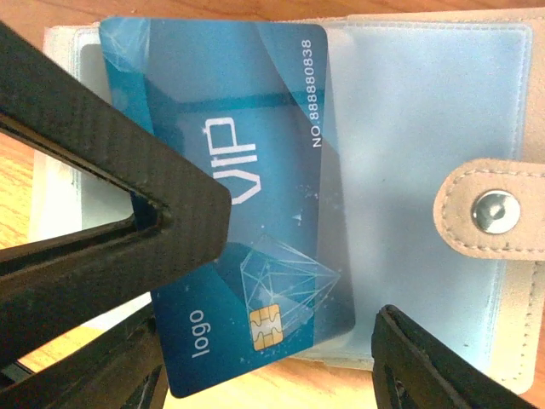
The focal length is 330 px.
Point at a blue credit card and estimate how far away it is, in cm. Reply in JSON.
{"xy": [230, 93], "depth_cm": 7.7}
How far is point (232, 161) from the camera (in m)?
0.079
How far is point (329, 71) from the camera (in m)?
0.090
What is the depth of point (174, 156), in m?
0.061
